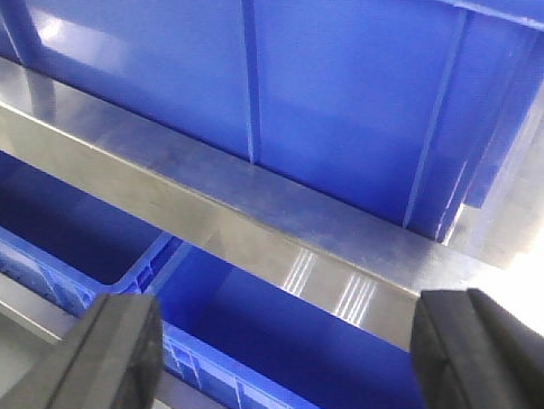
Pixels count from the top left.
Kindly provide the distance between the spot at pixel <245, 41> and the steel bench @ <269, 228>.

About 0.100 m.

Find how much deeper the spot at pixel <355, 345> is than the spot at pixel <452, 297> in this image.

About 0.678 m.

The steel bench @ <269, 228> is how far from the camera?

About 0.304 m.

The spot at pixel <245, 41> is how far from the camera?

About 0.272 m.

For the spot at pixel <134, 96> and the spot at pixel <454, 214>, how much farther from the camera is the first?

About 0.079 m.

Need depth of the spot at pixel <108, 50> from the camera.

About 0.351 m.

